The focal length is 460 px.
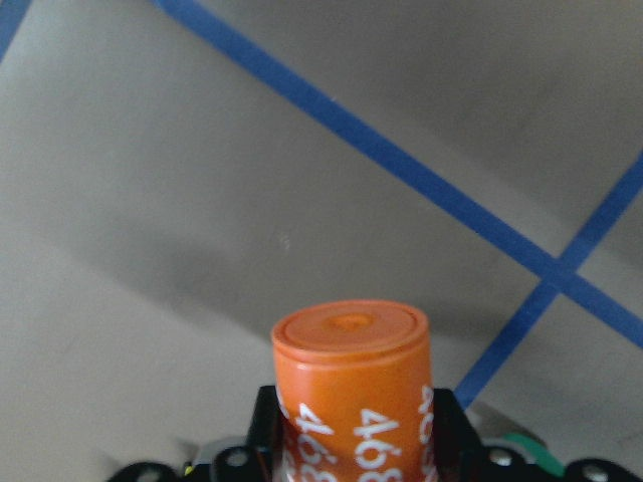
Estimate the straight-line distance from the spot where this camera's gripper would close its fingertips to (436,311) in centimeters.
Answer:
5.8

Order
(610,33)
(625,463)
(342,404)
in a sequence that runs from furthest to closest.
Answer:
(625,463) → (610,33) → (342,404)

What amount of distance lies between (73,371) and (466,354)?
173mm

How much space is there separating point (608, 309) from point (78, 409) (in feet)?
0.773

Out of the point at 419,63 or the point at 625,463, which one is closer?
the point at 419,63

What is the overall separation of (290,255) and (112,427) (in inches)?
4.54

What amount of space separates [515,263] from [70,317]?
0.628ft

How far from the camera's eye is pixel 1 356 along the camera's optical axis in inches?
8.12

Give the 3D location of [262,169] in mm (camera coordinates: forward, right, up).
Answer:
(189, -26, 29)

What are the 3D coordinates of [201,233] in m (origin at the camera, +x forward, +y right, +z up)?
(0.194, -0.052, 0.003)

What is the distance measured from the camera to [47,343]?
0.204 metres

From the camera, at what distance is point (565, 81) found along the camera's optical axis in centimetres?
18.0

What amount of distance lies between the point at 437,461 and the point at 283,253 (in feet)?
0.316

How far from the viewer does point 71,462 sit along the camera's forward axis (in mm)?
215

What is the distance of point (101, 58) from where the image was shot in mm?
183

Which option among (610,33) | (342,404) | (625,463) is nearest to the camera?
(342,404)

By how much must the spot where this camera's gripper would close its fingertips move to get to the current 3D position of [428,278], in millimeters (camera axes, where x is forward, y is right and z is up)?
(34, 31, 43)

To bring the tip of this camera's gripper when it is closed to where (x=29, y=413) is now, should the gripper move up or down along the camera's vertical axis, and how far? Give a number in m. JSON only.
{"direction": "down", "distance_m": 0.020}

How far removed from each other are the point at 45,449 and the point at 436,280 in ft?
0.637

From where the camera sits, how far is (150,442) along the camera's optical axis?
212 mm

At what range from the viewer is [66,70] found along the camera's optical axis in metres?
0.184

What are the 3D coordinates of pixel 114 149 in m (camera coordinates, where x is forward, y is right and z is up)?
(0.189, -0.086, 0.037)

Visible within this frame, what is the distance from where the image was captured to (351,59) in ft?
0.593

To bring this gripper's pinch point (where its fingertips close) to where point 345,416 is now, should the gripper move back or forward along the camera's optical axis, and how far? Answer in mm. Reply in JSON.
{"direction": "back", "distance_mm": 30}

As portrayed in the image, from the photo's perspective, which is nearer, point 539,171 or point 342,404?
point 342,404

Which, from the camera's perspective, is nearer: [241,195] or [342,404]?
[342,404]

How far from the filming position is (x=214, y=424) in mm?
209
